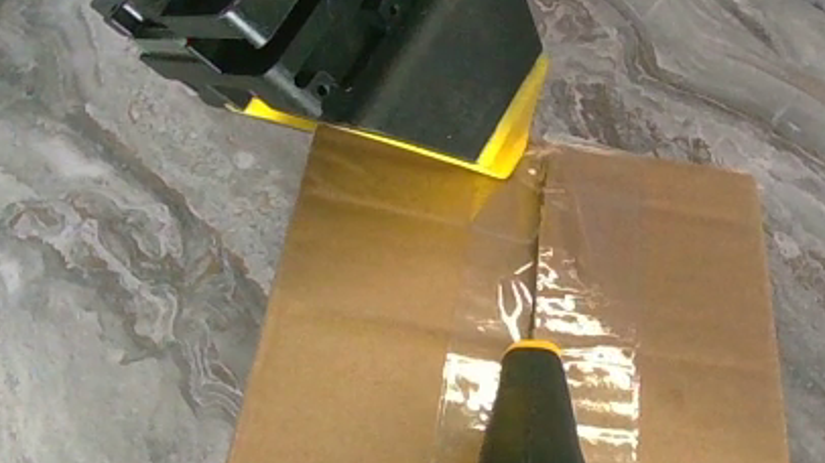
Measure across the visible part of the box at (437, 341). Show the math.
Physical span ≈ 13.3 cm
Endpoints: (258, 354), (770, 319)
Apparent span = √((770 - 258)² + (354 - 319)²) = 513 px
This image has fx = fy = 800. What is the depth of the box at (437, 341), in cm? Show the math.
Distance = focal length · physical span / apparent span = 800 · 13.3 / 513 = 20.7 cm
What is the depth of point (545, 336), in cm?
19.9
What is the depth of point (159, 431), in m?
0.329
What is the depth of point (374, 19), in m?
0.177
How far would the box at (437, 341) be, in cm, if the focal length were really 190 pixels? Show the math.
Distance = focal length · physical span / apparent span = 190 · 13.3 / 513 = 4.9 cm
